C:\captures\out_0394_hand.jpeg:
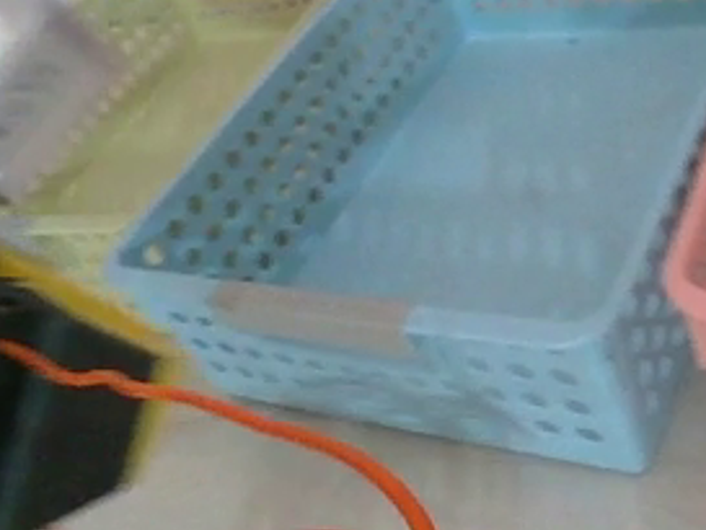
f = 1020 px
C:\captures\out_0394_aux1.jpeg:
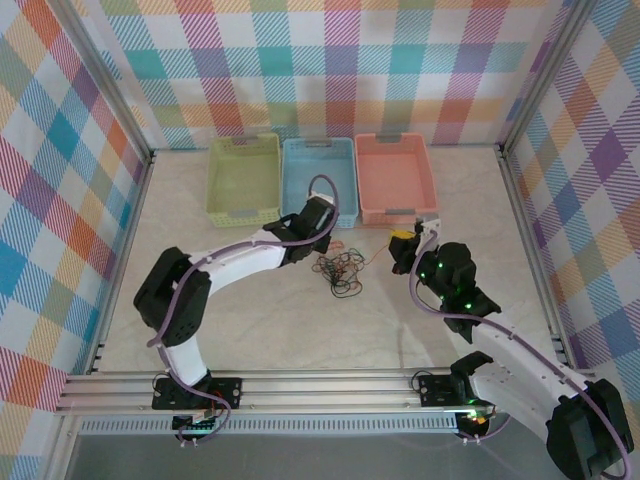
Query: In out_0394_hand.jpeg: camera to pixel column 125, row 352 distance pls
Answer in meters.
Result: The depth is 0.245 meters.
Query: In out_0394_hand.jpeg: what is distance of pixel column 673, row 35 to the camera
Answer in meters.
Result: 0.504 meters.
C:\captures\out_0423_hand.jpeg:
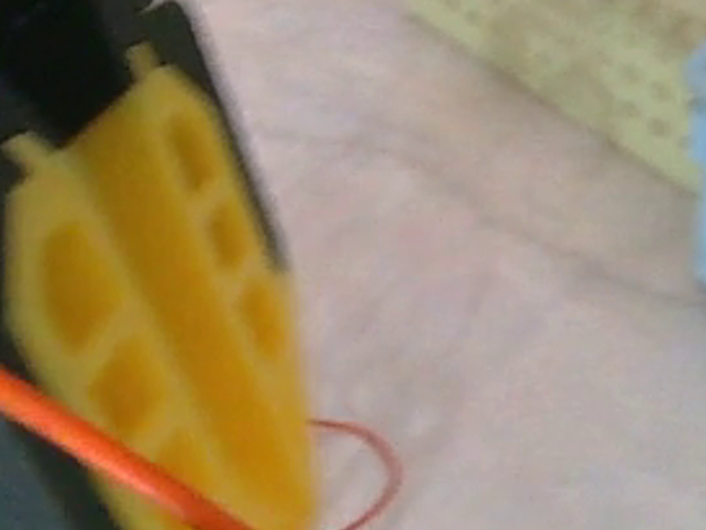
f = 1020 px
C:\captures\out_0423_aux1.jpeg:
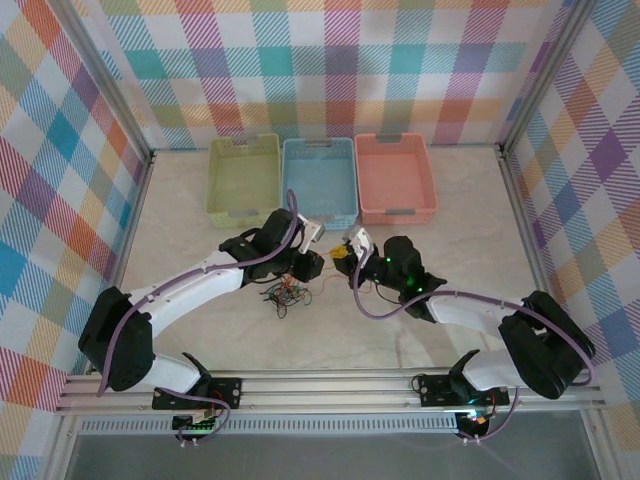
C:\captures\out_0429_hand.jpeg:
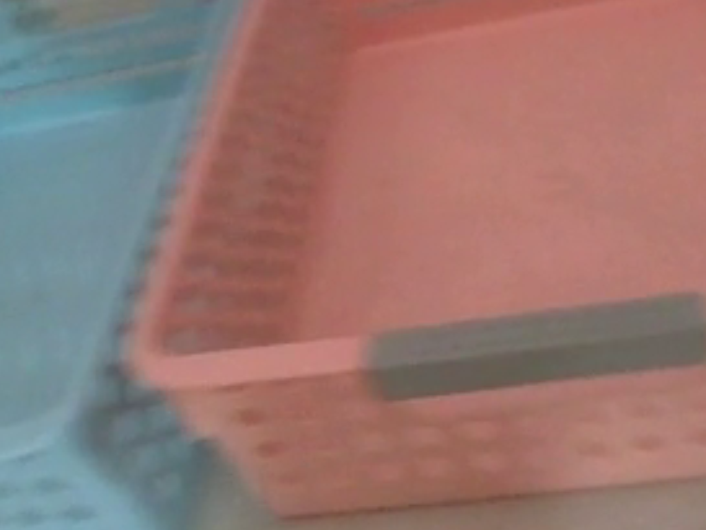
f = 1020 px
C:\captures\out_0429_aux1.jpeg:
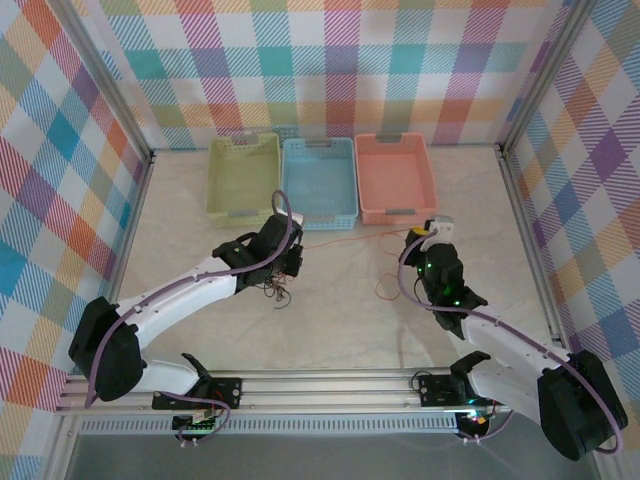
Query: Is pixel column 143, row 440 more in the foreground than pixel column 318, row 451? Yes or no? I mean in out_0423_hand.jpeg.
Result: Yes
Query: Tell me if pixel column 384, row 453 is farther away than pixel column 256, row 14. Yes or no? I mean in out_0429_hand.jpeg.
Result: No
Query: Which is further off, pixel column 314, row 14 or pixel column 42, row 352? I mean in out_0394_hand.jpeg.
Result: Probably pixel column 314, row 14.
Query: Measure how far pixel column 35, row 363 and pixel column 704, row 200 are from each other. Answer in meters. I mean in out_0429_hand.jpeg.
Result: Somewhere around 0.260 meters.
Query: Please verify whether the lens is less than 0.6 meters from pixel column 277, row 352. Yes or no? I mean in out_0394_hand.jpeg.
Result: Yes
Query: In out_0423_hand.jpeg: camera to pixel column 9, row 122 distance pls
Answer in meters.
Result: I'd say 0.091 meters.
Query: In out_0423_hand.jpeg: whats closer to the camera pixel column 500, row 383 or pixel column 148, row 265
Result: Pixel column 148, row 265 is the nearer one.
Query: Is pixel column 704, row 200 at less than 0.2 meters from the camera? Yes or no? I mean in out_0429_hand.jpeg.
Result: No
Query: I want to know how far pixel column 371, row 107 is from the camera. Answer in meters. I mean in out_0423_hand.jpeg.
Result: Depth: 0.416 meters.
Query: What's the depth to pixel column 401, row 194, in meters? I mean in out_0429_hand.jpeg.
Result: I'd say 0.410 meters.
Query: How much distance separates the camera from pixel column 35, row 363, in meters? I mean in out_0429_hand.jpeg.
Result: I'd say 0.402 meters.
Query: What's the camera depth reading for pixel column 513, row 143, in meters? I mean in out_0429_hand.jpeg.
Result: Roughly 0.413 meters.
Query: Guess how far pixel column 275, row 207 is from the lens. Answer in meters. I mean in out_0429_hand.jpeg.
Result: It's 0.371 meters away.
